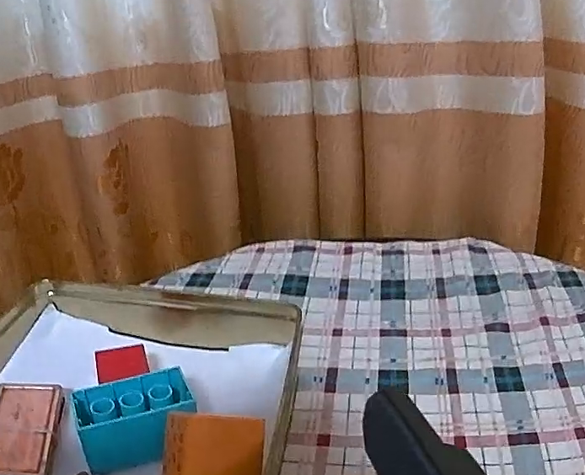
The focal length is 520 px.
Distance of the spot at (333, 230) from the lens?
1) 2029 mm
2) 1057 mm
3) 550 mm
3) 550 mm
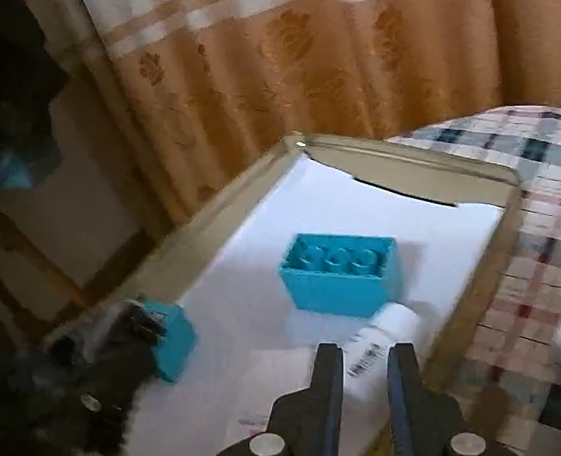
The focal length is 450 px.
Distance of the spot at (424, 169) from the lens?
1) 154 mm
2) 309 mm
2) 309 mm
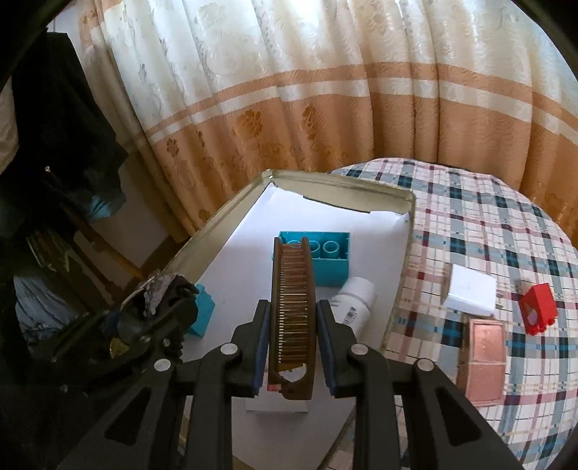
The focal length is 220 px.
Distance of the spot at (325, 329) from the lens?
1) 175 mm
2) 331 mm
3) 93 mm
3) 93 mm
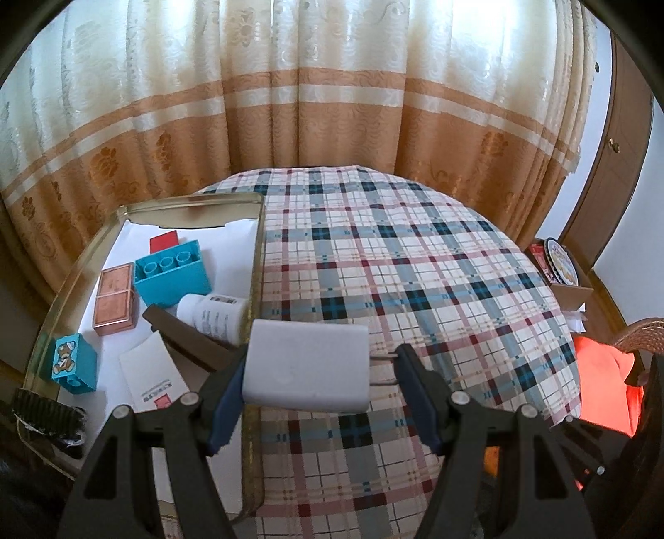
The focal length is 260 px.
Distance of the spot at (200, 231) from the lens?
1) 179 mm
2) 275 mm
2) 275 mm
